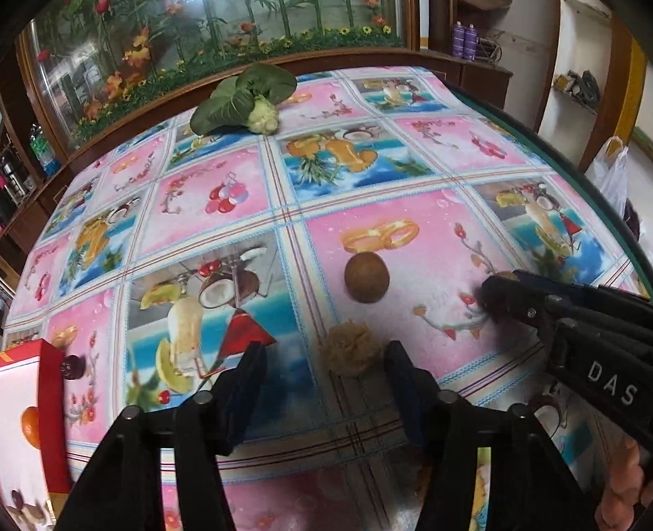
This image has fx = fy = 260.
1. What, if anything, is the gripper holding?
The gripper does not appear to be holding anything.
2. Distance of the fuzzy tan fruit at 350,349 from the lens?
About 0.112 m.
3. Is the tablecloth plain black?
No, it is a colourful cloth with pink and blue printed squares.
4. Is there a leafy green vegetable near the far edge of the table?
Yes, a leafy green vegetable lies near the far edge of the table.
